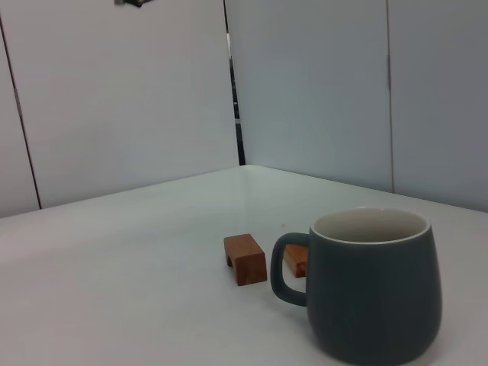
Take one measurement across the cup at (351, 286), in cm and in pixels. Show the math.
True span: about 12.4 cm
Opposite edges: (272, 286), (440, 286)
Apparent span = 440 - 272 = 168 px
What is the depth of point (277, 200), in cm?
72.7
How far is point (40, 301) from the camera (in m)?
0.453
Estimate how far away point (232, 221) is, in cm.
64.6
